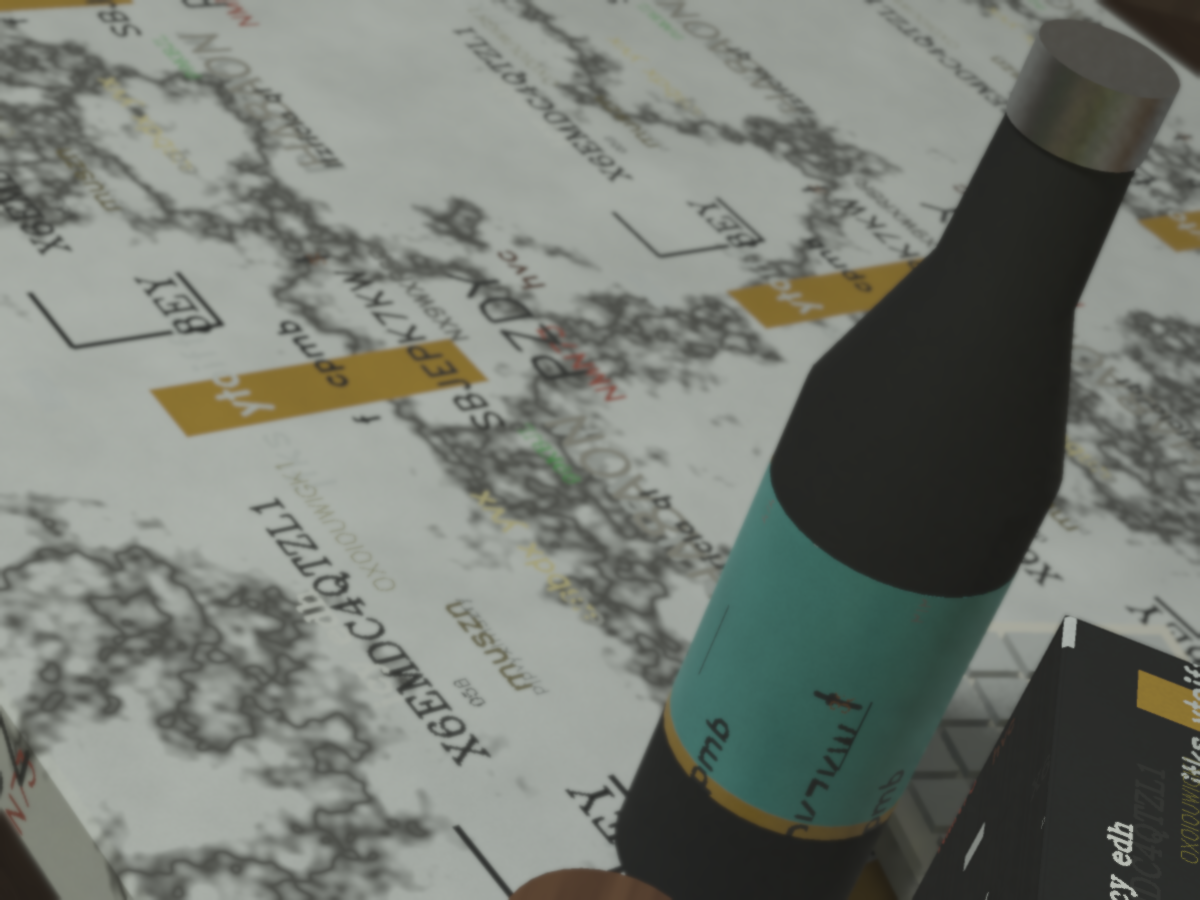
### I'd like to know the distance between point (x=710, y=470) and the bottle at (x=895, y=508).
Around 236 mm

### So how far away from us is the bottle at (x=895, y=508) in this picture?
Around 520 mm

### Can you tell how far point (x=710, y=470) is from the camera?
Around 754 mm

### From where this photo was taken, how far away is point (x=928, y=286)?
Around 515 mm

